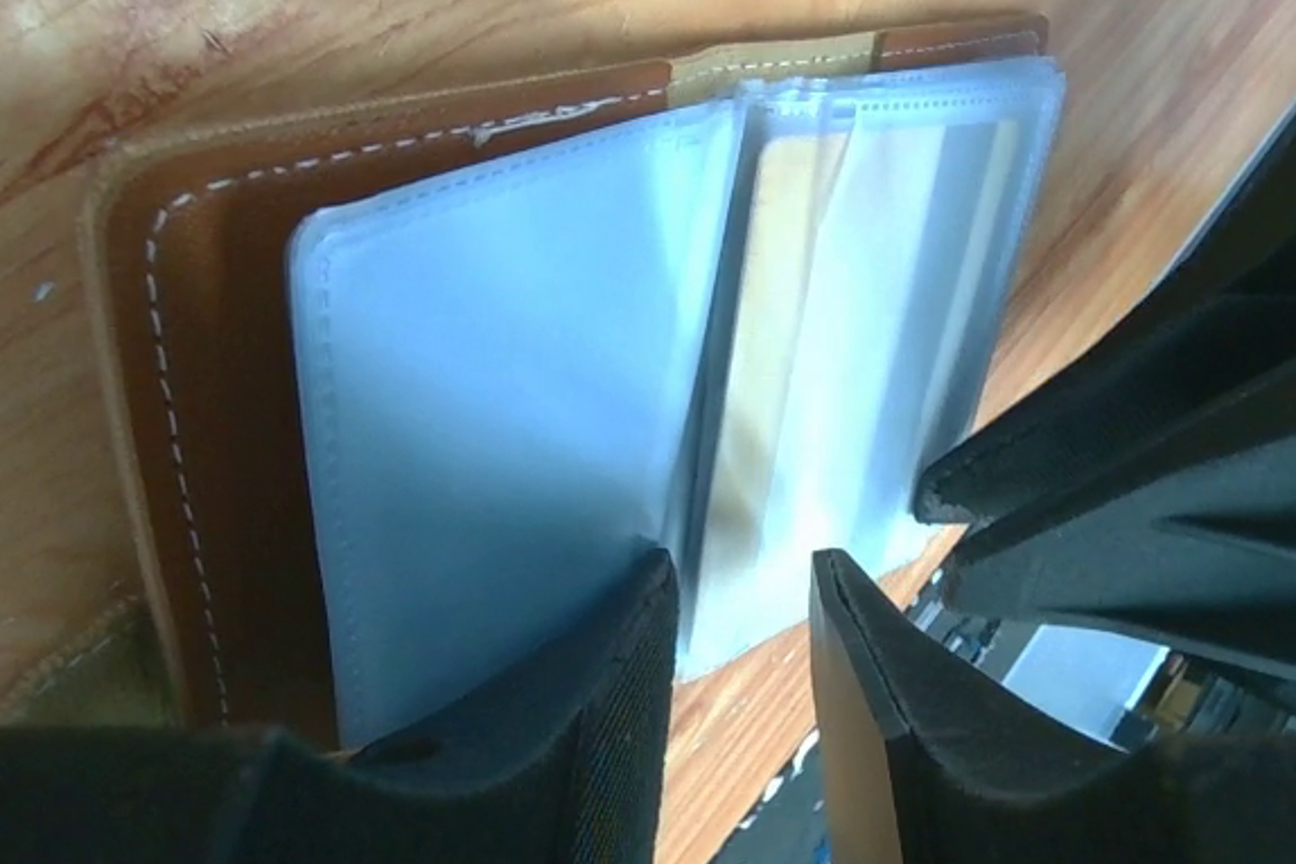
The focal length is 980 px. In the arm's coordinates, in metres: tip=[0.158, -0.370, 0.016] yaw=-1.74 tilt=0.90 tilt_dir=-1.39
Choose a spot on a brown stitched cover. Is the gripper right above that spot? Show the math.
Brown stitched cover: pixel (199, 199)
Going straight down, the gripper lands at: (722, 547)
Error right in the image ≈ -0.058 m
Error up in the image ≈ 0.071 m
Image right, in the arm's axes = (cos(yaw), sin(yaw)) = (cos(-1.74), sin(-1.74)) = (-0.168, -0.986)
Image up, in the arm's axes = (-sin(yaw), cos(yaw)) = (0.986, -0.168)
Move = error right × image right + error up × image up = -0.058 × (-0.168, -0.986) + 0.071 × (0.986, -0.168) = (0.080, 0.045) m
Target = tip + move = (0.158, -0.370) + (0.080, 0.045) = (0.238, -0.325) m
Distance to move = √(0.080² + 0.045²) = 0.092 m
Lined up (within 0.02 m)? 0.092 ≥ 0.02, so no
